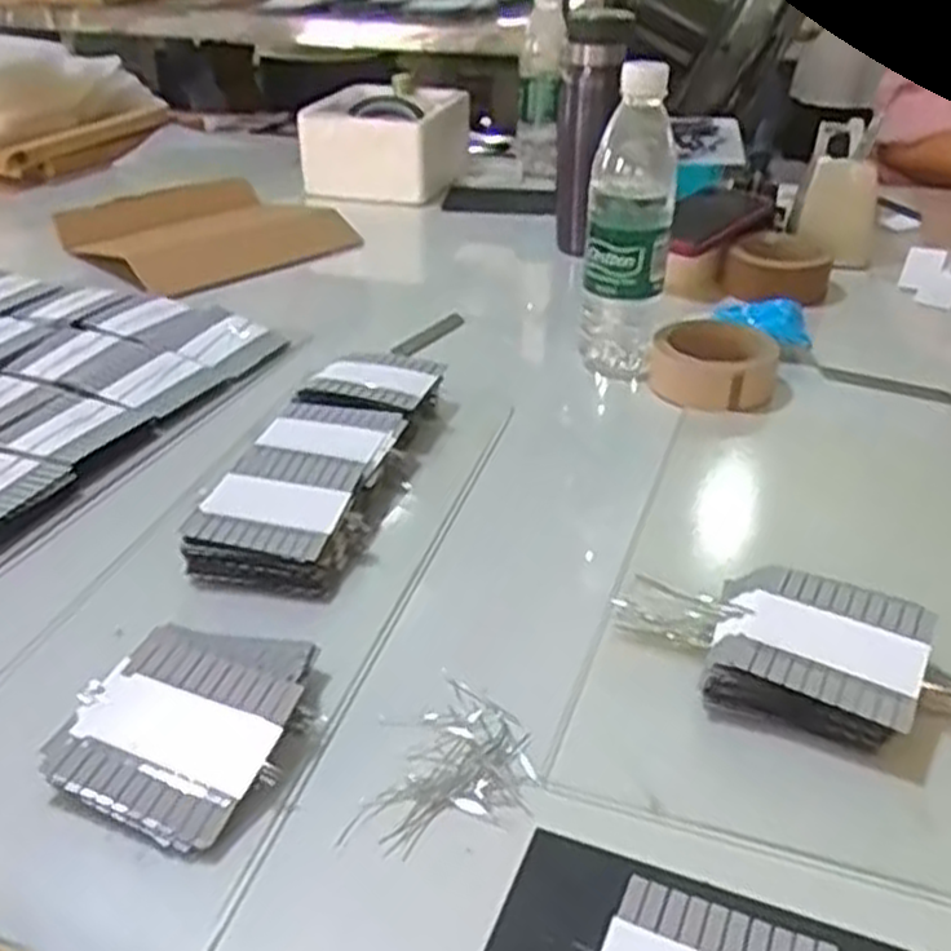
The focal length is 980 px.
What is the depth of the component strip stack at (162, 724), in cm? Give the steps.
Opposite edges: (277, 639), (164, 849)
True size ≈ 10.9 cm
Size in the image = √((277 − 164)² + (849 − 639)²) = 238 px
Distance = focal length × true size ÷ size in the image = 980 × 10.9 ÷ 238 = 44.9 cm
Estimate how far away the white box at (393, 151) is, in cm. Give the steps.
Opposite edges: (298, 144), (468, 144)
True size ≈ 20.3 cm
Size in the image = 468 − 298 = 170 px
Distance = focal length × true size ÷ size in the image = 980 × 20.3 ÷ 170 = 117.0 cm
